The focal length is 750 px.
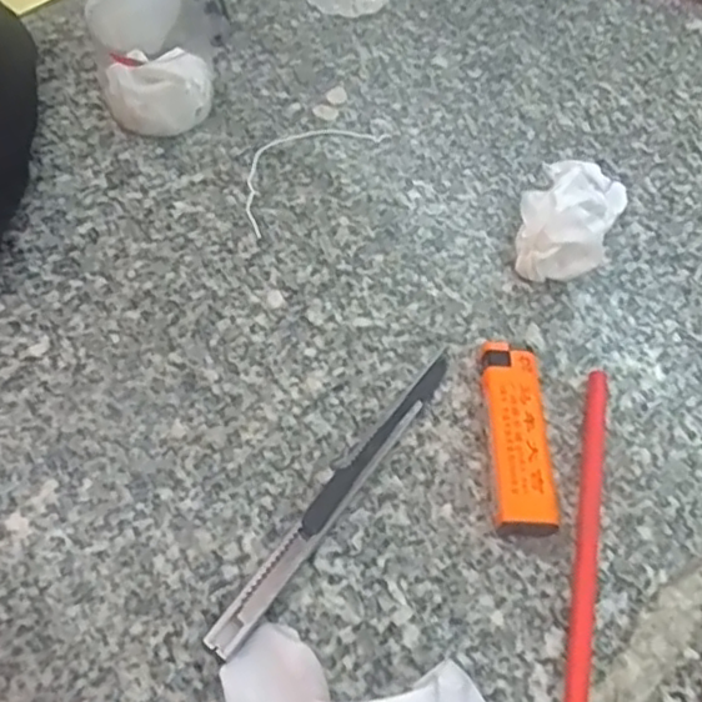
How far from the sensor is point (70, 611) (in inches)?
10.12

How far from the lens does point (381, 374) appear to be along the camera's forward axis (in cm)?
31.9

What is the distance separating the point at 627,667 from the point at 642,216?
22.1 cm

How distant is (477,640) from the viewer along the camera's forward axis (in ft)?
0.860

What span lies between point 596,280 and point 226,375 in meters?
0.179

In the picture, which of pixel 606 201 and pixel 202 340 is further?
pixel 606 201

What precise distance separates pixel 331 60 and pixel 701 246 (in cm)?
22.6

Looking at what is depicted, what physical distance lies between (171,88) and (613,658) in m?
0.315

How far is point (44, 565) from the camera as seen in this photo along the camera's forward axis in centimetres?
26.5

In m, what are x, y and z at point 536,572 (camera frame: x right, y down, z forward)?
(0.068, 0.082, 0.277)

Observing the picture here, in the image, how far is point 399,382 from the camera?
31.7 centimetres

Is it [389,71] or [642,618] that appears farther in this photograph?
[389,71]

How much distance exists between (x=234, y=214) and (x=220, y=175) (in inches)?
1.10

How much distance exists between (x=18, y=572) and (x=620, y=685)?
211mm

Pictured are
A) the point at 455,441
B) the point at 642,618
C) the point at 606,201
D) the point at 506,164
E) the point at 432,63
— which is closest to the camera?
the point at 642,618

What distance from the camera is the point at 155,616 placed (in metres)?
0.258

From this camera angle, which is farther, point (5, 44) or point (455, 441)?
point (5, 44)

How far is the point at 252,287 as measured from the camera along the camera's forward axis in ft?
1.114

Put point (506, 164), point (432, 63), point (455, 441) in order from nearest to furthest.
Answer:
point (455, 441) → point (506, 164) → point (432, 63)

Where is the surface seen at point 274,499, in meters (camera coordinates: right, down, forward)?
(-0.029, 0.056, 0.285)

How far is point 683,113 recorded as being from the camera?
0.428 metres

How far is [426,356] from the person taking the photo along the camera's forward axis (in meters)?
0.325

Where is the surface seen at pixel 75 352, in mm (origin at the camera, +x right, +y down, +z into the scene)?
(-115, 1, 314)
